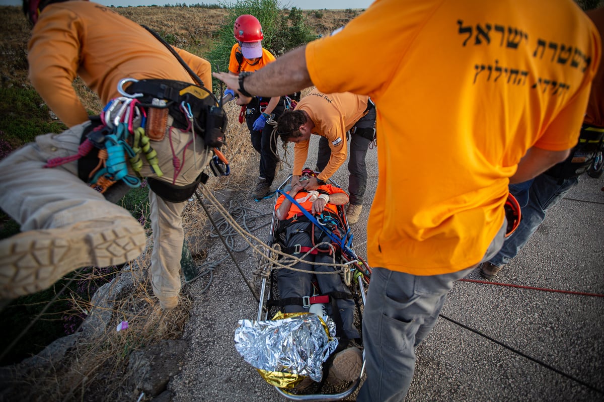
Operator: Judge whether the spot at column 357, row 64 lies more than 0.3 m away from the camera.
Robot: yes
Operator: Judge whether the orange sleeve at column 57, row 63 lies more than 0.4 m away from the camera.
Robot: yes
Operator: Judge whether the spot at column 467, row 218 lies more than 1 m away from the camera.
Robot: no
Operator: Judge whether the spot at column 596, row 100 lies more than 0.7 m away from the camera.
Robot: yes
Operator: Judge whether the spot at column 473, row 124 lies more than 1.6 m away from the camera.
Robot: no
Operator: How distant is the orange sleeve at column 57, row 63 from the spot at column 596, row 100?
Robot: about 70.8 in
